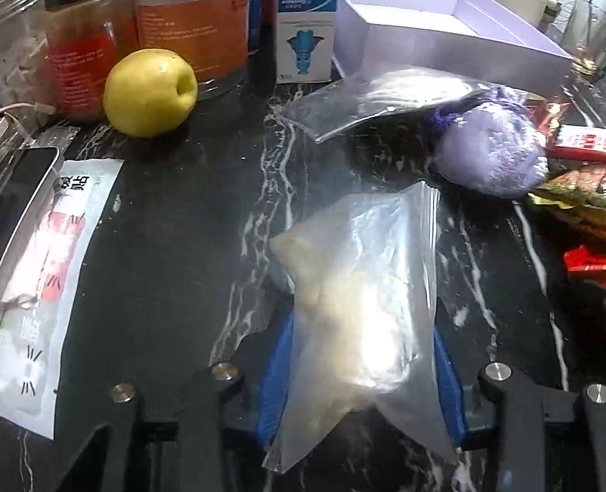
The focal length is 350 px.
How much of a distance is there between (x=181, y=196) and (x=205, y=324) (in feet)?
0.232

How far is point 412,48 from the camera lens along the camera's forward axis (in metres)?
0.204

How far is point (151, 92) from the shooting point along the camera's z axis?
163 mm

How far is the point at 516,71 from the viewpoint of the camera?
0.746 feet

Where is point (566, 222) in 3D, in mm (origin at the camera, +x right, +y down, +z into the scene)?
(150, -11, 160)

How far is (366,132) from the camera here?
210 mm

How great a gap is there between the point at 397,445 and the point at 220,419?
0.255ft

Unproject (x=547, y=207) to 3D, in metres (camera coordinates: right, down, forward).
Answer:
(0.140, -0.020, 0.165)

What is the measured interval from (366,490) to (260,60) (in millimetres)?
288

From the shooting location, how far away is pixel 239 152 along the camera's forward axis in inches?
7.61

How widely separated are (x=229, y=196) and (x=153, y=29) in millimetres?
121

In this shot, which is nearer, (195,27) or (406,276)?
(406,276)

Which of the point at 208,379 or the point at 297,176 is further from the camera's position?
the point at 297,176

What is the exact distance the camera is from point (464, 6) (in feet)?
1.138

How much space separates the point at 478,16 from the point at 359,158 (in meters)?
0.327

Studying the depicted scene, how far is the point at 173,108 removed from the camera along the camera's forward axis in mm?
175

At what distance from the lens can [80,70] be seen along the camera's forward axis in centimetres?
16.9

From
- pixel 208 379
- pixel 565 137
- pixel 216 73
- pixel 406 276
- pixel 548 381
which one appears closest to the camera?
pixel 208 379

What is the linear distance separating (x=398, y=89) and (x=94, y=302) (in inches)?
7.47

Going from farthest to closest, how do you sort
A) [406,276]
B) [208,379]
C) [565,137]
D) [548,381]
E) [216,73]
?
[216,73] > [565,137] > [548,381] > [406,276] > [208,379]

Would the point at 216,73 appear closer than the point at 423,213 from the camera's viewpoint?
No

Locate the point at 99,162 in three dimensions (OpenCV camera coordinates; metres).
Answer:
(-0.125, -0.046, 0.182)

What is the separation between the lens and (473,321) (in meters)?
0.142
